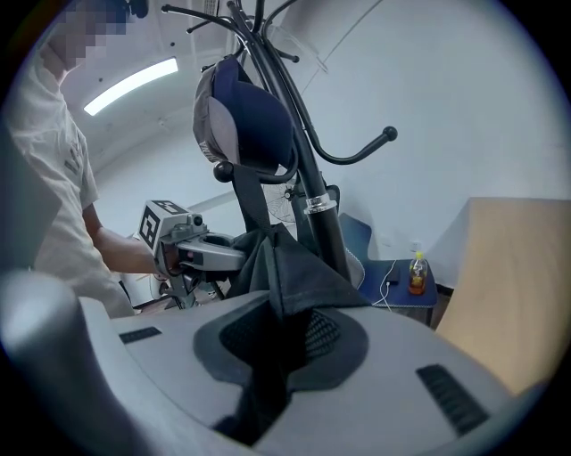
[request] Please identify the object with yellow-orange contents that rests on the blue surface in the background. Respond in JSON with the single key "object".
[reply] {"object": "bottle"}
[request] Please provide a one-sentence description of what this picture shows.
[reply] A person in a white shirt stands at the left holding a gripper device beside a dark coat rack from which a cap hangs, with a blue seat and a drink in the background.
[request] What distance separates the surface at (327, 221) from the camera? Tell me briefly.
[reply] Roughly 8.2 in from the viewpoint.
[request] How far from the camera would you say the surface at (401, 261) is? Answer in a sentence.
[reply] That's 27.1 in.
[request] Which is nearer to us in this shot, the surface at (310, 104) or the surface at (302, 141)? Tell me briefly.
[reply] the surface at (302, 141)
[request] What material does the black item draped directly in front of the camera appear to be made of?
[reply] It appears to be made of fabric.
[request] the depth at the coat rack near (308, 183)? Tell me briefly.
[reply] Estimated at 8.0 in.
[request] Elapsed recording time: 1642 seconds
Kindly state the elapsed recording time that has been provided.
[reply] The elapsed recording time is 1642 seconds.
